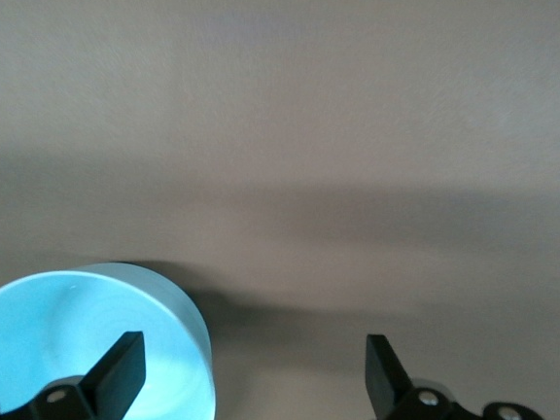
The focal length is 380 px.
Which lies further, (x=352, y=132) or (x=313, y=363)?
(x=313, y=363)

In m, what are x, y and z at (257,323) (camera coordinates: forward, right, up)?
(0.208, -0.013, -0.062)

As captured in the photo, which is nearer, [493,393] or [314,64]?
[314,64]

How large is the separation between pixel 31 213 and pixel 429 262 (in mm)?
213

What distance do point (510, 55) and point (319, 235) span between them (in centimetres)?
12.9

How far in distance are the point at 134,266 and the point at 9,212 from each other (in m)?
0.074

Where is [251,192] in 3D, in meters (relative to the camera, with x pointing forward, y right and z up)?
(0.194, -0.015, 0.009)

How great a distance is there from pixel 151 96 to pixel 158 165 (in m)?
0.034

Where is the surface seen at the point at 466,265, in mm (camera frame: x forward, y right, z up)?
(200, 100, -30)

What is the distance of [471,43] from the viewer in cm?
17.8

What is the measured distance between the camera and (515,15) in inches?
6.92

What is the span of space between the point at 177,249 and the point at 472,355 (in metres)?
0.174

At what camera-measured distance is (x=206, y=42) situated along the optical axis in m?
0.181

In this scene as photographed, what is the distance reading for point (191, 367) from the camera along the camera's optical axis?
21.0 cm

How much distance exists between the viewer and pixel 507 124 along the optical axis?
0.608ft

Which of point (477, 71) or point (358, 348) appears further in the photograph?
point (358, 348)

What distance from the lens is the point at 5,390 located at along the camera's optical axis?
7.49 inches

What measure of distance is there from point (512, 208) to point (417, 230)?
5.1 cm

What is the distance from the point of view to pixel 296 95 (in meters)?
0.185

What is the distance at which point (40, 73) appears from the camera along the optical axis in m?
0.186

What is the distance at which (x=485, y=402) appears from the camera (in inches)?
8.44
